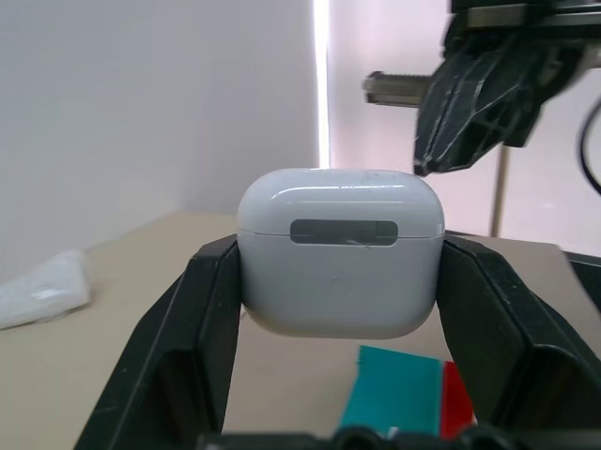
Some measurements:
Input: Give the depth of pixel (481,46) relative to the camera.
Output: 113 mm
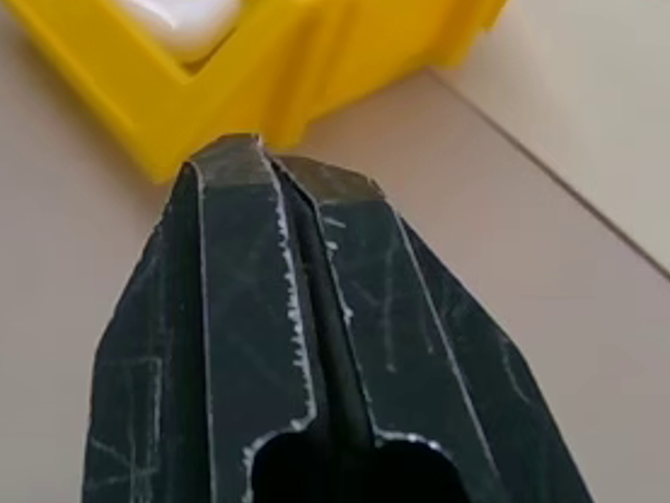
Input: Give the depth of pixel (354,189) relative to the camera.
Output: 78 mm
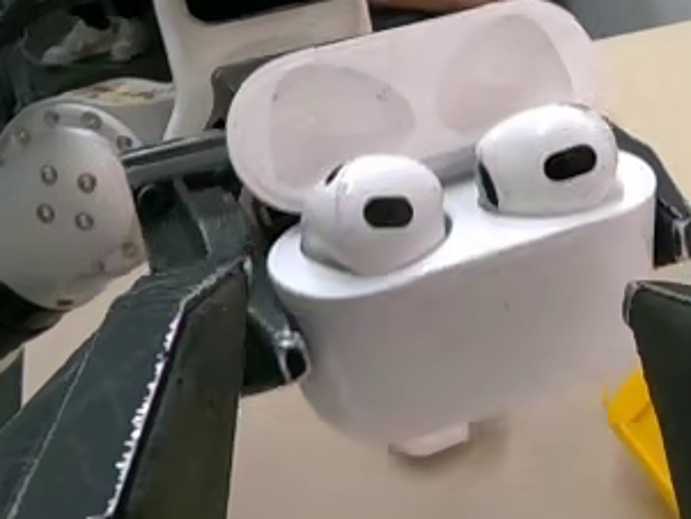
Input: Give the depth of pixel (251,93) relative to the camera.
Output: 153 mm
